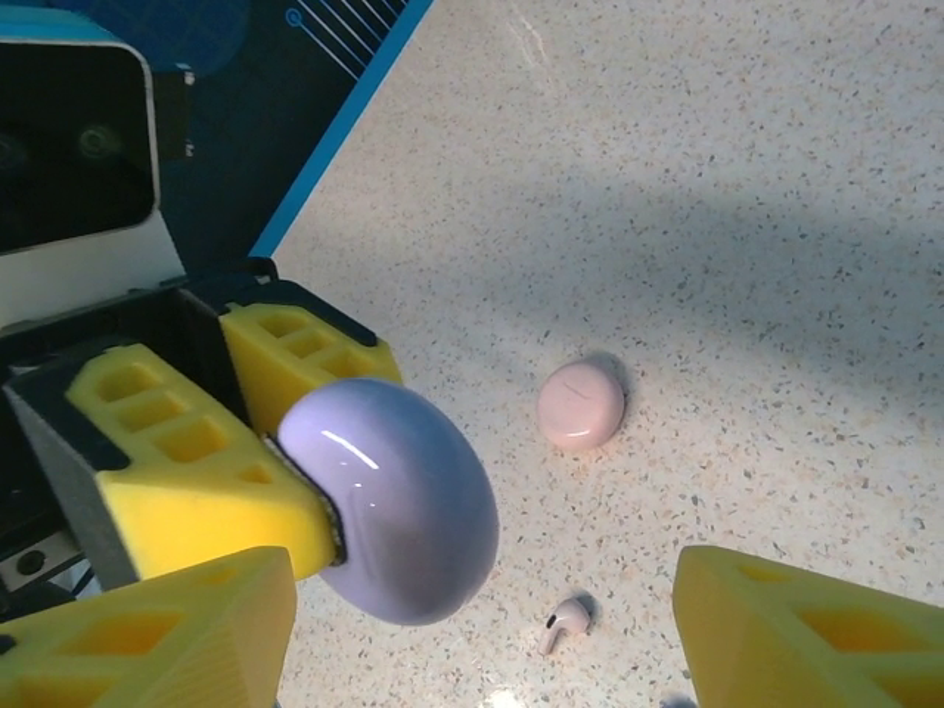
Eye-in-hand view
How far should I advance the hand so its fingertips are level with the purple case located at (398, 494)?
6mm

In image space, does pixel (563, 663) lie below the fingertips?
yes

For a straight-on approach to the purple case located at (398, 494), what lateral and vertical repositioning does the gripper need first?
left by 14mm / up by 11mm

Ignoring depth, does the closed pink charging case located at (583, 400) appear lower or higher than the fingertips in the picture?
higher

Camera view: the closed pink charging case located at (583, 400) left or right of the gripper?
right

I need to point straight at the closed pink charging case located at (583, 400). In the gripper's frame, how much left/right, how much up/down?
right by 55mm / down by 82mm

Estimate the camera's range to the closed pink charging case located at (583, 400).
305mm

